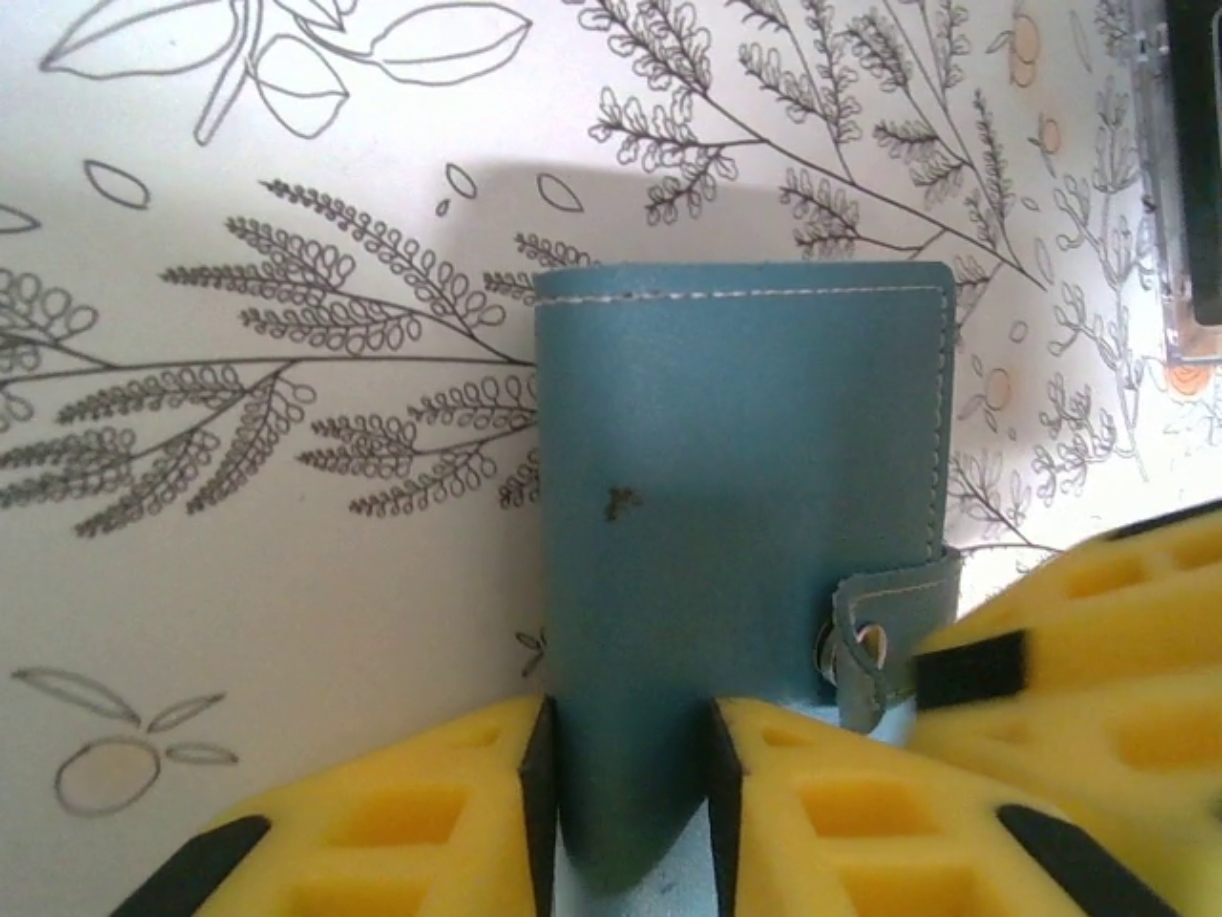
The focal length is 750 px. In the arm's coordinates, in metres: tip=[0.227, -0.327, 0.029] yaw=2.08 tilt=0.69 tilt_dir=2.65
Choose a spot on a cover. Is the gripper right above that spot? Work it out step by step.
Cover: pixel (737, 497)
Going straight down, the gripper lands at: (631, 732)
Error right in the picture: about 0.008 m
Error up in the picture: about 0.030 m
Picture right, in the arm's axes = (cos(yaw), sin(yaw)) = (cos(2.08), sin(2.08)) = (-0.487, 0.873)
Picture up, in the arm's axes = (-sin(yaw), cos(yaw)) = (-0.873, -0.487)
Move = error right * picture right + error up * picture up = 0.008 * (-0.487, 0.873) + 0.030 * (-0.873, -0.487) = (-0.030, -0.008) m
Target = tip + move = (0.227, -0.327) + (-0.030, -0.008) = (0.197, -0.335) m
Distance to move = sqrt((-0.030)^2 + (-0.008)^2) = 0.031 m
Lined up (within 0.02 m)? 0.031 >= 0.02, so no
